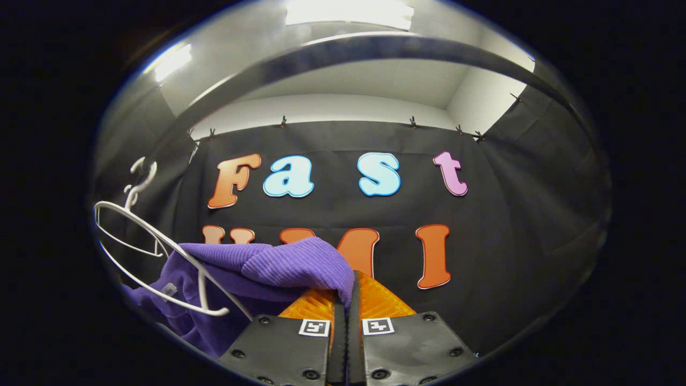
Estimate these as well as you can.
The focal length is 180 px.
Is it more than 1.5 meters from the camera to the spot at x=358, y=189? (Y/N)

N.

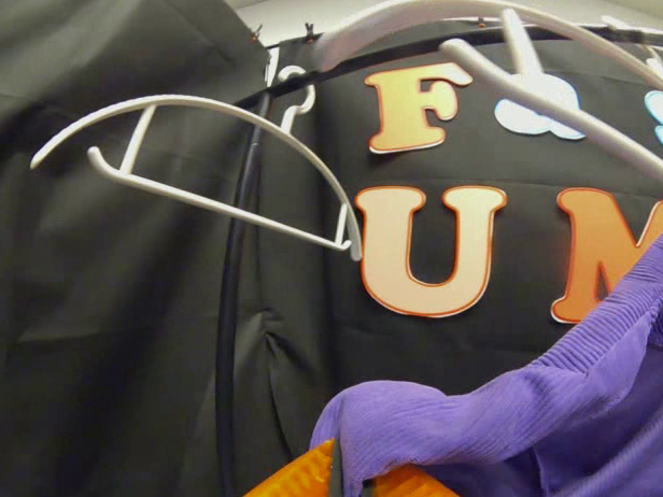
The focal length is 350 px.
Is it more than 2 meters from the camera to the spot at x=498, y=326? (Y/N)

N.

